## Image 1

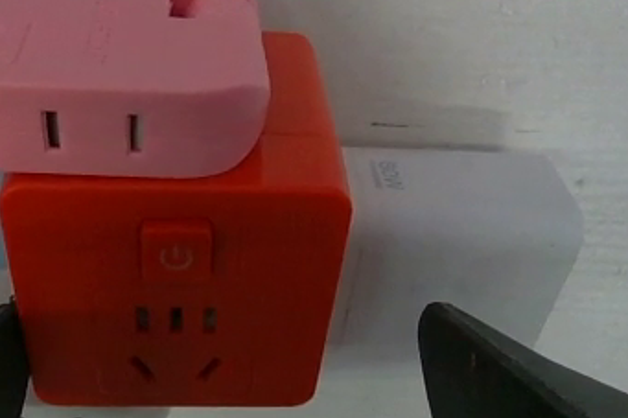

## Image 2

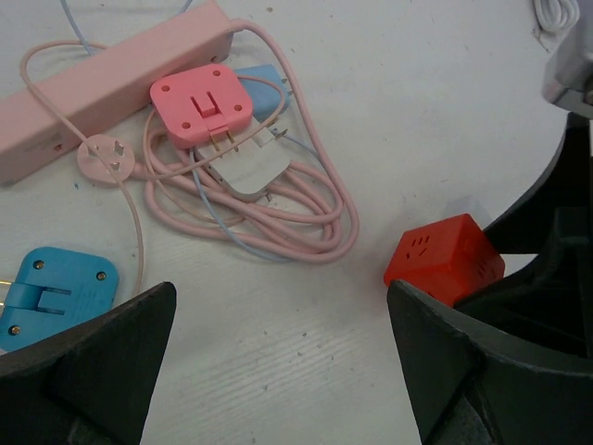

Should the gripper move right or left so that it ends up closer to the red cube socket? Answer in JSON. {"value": "right"}
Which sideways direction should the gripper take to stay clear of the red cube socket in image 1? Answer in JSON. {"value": "right"}
